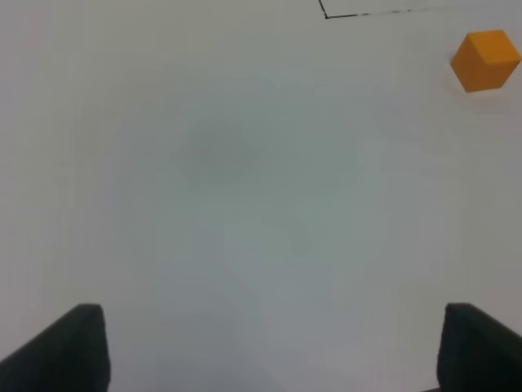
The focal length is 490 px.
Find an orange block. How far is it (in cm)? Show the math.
Pixel: (486, 59)
Edge pixels: (467, 34), (501, 86)
Apparent span = √((501 - 467)² + (86 - 34)²) = 62 px
True span ≈ 6.1 cm
Depth = focal length · true span / apparent span = 490 · 6.1 / 62 = 48.2 cm
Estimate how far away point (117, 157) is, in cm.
41.1
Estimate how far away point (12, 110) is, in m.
0.42
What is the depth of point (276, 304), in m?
0.36
